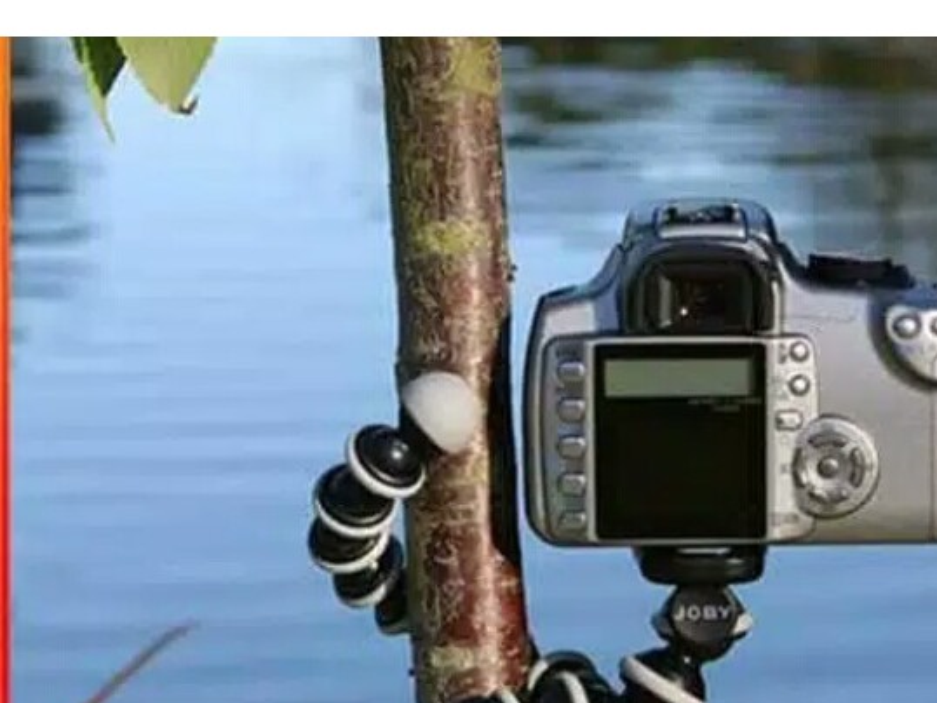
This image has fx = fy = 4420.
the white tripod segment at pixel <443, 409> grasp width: 2 cm
